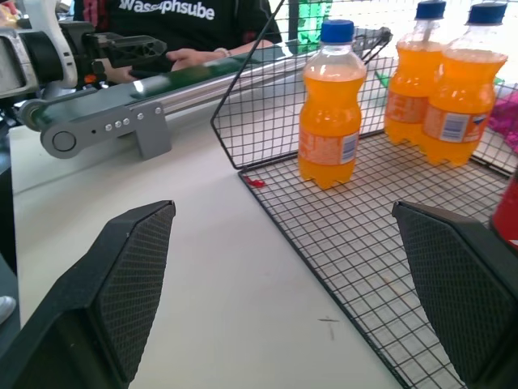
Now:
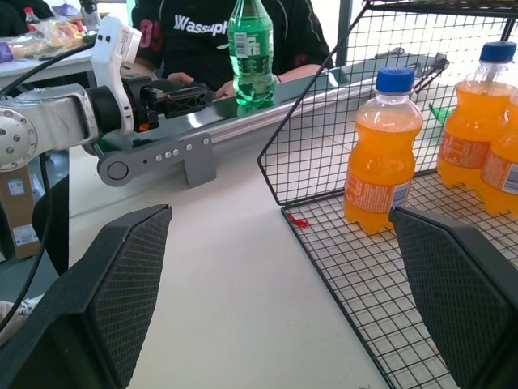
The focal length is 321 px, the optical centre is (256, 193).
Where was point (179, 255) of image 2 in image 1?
hidden
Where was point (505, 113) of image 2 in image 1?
[439, 68]
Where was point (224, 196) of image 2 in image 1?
[180, 165]
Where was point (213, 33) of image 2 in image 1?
[162, 11]
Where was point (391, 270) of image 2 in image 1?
[346, 219]
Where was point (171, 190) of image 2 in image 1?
[125, 162]
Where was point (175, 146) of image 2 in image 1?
[125, 115]
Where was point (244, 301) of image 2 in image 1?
[205, 258]
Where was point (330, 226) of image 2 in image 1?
[287, 185]
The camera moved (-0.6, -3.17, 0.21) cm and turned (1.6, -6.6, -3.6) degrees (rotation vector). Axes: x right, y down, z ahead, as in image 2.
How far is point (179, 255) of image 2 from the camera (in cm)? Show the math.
Match in image 1: hidden, so can't triangulate
Depth by eye ≈ 32.3 cm
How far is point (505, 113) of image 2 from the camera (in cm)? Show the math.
Match in image 1: (439, 68)
Lens distortion: small
Corrected for the turn = (439, 68) rotated by (-1.6, 6.6, 3.6) degrees = (497, 83)
Parallax in y = 83 - 113 = -30 px
Pixels from centre = 83 - 193 = -110 px
Depth = (focal length × move down - pixels from centre × move ahead) / parallax = (321 × (-3.17) - (-110) × 0.21) / (-30) = (-1017.57 - (-23.1)) / (-30) = -994.47 / (-30) = 33.1 cm
